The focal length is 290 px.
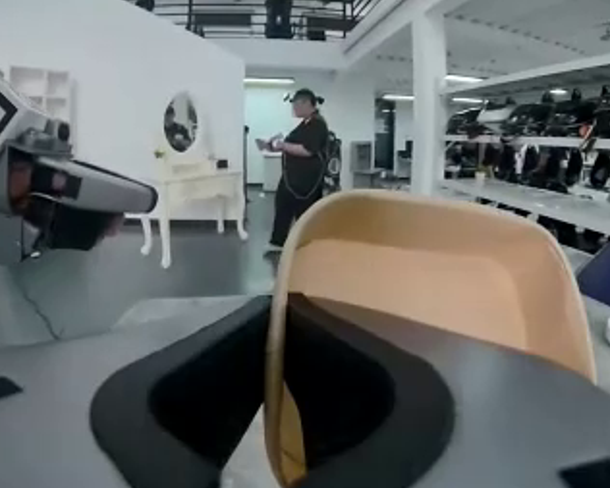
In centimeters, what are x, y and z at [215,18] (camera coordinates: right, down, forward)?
(-151.2, -372.2, 377.7)

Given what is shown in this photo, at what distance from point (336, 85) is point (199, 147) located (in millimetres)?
3342

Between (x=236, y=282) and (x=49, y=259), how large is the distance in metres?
1.855

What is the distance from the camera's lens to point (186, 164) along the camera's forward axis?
2.574 m

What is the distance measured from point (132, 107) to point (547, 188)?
4.258 metres

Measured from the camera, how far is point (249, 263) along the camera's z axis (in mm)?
2632

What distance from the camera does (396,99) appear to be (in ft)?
16.884

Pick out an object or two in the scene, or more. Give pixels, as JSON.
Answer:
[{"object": "container", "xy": [444, 276]}]

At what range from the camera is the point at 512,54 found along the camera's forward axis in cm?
334.2

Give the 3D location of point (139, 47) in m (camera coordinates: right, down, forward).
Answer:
(-1.917, -2.158, 2.515)

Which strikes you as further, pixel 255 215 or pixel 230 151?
pixel 255 215

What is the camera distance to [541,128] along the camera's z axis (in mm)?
1484

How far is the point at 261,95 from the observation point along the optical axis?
484.8cm

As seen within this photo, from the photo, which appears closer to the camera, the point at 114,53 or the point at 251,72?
the point at 114,53

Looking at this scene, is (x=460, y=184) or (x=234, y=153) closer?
(x=460, y=184)

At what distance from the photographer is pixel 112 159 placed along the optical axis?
295.1 centimetres

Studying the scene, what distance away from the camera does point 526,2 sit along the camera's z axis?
6.301ft

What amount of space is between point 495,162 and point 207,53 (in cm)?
330.3
